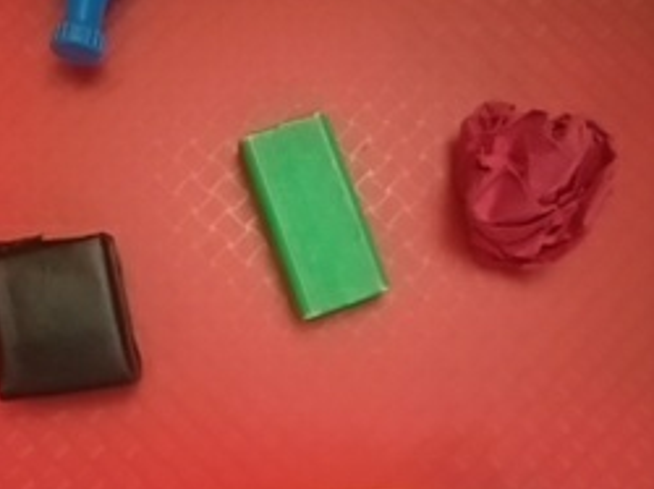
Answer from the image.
The physical width of the paper comes out to 0.046 m.
Judging by eye, the paper is 0.273 m from the camera.
